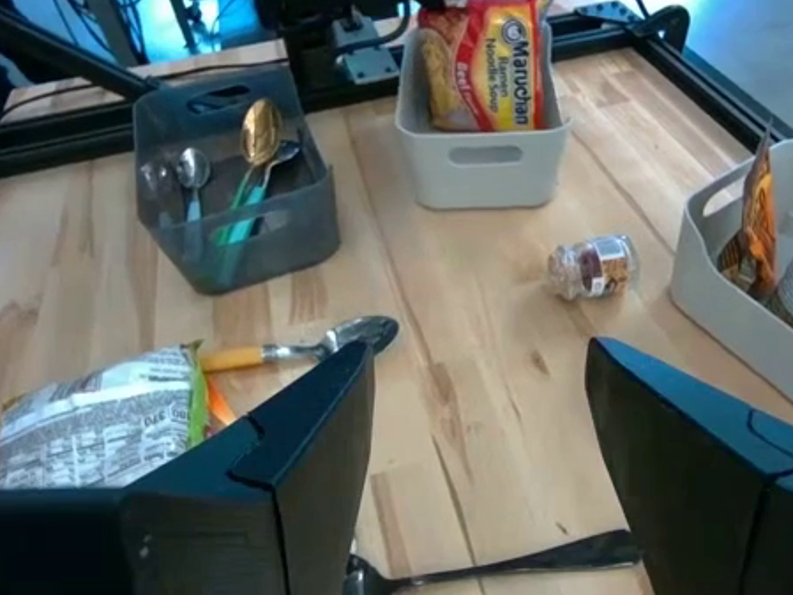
Wrist image vertical direction from the tool axis for the packet at (x=483, y=37): up
forward gripper travel left to the packet at (x=483, y=37) (centimetres): 38.8
